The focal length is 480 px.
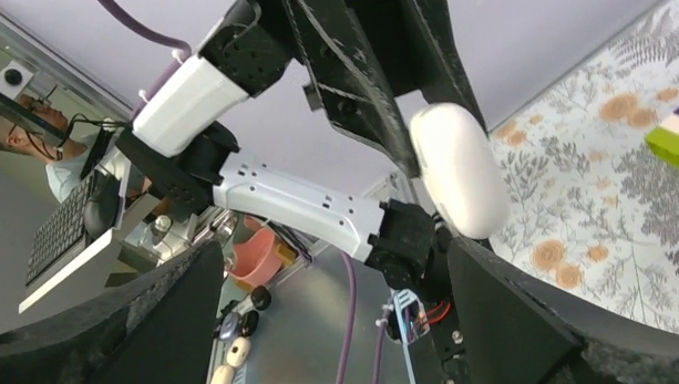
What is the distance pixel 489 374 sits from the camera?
0.364 ft

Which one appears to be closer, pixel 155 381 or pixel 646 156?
pixel 155 381

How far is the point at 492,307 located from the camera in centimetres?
10.8

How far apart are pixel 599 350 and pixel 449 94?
149 mm

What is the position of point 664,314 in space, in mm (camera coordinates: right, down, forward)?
(293, 111, 430)

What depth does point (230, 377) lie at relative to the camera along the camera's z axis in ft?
2.86

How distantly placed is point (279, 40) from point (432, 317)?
418 mm

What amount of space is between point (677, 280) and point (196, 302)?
1.555 feet

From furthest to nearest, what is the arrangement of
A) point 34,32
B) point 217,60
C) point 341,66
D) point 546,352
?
point 34,32, point 217,60, point 341,66, point 546,352

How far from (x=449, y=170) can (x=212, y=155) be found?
16.45 inches

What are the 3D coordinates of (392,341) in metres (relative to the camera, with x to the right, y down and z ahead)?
(0.072, 0.201, 0.647)

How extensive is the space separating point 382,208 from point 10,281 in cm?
210.0

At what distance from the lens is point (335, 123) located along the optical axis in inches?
9.82

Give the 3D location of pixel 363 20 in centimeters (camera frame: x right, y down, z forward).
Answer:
(1.2, -8.3, 23.0)

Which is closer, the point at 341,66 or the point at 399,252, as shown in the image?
the point at 341,66

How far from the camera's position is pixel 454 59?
0.642ft

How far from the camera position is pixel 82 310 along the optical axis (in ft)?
0.29

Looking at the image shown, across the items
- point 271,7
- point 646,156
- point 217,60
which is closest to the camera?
point 271,7

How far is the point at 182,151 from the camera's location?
20.52 inches

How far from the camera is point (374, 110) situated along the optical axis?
8.15 inches

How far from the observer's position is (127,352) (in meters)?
0.08

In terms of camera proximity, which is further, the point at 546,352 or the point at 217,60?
the point at 217,60

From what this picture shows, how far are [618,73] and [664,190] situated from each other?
0.713ft
